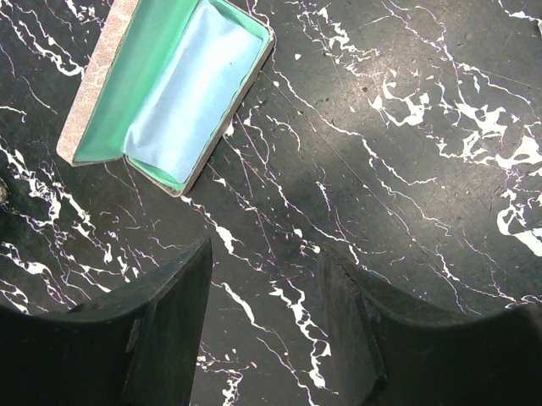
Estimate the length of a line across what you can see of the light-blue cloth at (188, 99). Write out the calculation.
Actual size ≈ 13.9 cm
Opposite edges: (152, 165), (232, 22)
Size in the image = √((232 - 152)² + (165 - 22)²) = 164 px
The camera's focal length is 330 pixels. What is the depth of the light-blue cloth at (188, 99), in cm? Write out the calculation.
Depth = focal length × actual size / size in the image = 330 × 13.9 / 164 = 28.0 cm
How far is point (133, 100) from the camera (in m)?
0.26
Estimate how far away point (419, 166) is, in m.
0.26
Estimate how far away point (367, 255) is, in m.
0.28
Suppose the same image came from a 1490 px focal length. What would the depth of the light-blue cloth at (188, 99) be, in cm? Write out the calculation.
Depth = focal length × actual size / size in the image = 1490 × 13.9 / 164 = 126.3 cm
